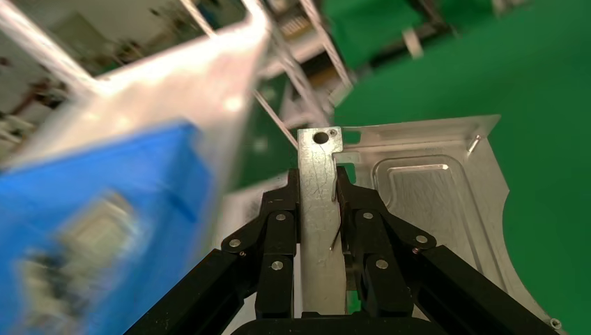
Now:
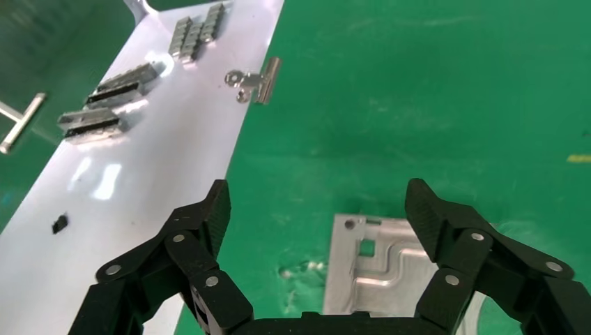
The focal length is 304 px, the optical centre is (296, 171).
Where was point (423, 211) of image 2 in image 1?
on the gripper
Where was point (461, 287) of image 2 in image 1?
on the gripper
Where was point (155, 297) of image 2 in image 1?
on the gripper
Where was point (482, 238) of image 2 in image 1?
on the gripper
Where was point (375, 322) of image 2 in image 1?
on the gripper
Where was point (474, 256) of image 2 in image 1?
on the gripper
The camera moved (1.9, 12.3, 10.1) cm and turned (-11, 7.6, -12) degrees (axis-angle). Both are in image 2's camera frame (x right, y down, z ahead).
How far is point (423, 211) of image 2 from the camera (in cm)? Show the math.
In image 1: it moves with the camera, so can't triangulate
Estimated depth ≈ 13.5 cm
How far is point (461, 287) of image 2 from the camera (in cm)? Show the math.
In image 1: it moves with the camera, so can't triangulate
Estimated depth ≈ 8.4 cm
